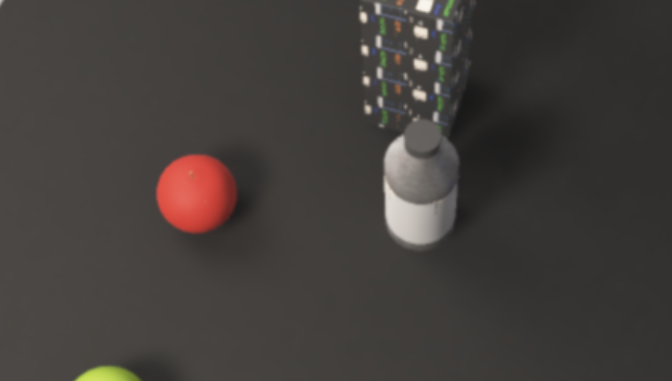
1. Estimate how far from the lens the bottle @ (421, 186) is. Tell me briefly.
The range from the camera to the bottle @ (421, 186) is 1.17 m.
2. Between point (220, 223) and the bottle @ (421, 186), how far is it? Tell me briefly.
The distance separating the bottle @ (421, 186) and point (220, 223) is roughly 0.20 m.
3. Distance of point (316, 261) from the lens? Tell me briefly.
In camera coordinates, point (316, 261) has a depth of 1.28 m.
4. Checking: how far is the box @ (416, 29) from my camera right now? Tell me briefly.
The box @ (416, 29) is at a depth of 1.16 m.
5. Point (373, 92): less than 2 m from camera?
Yes.
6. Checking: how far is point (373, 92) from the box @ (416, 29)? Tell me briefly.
The distance from point (373, 92) to the box @ (416, 29) is 0.13 m.
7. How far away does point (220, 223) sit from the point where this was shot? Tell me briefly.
The camera sees point (220, 223) at a depth of 1.27 m.
